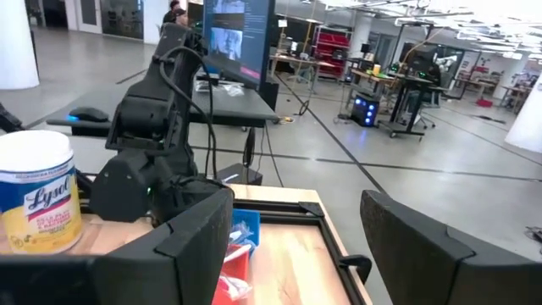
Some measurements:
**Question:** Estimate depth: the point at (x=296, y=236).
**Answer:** 66.3 cm

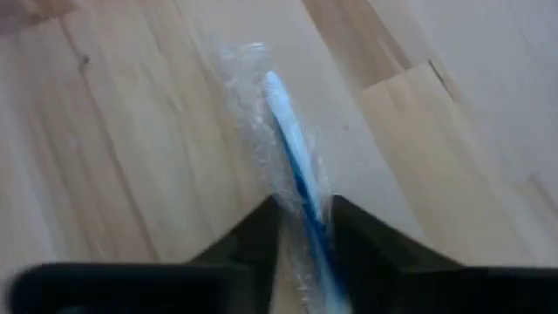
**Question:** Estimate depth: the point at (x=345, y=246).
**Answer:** 8.7 cm

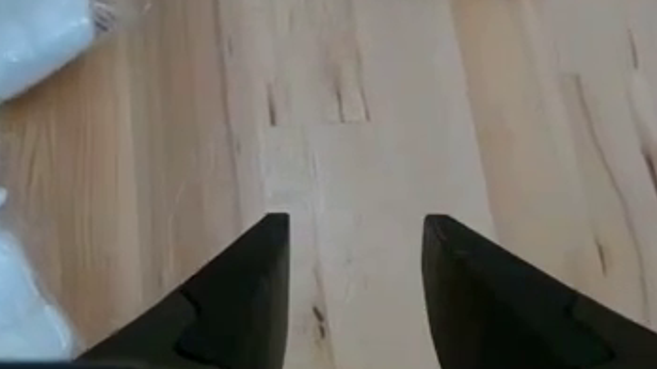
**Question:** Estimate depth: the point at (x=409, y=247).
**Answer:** 23.0 cm

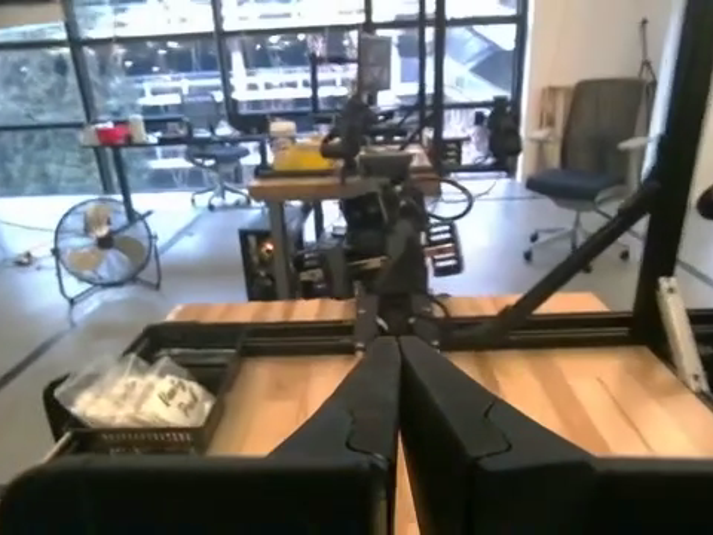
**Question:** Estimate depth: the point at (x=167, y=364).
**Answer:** 58.2 cm

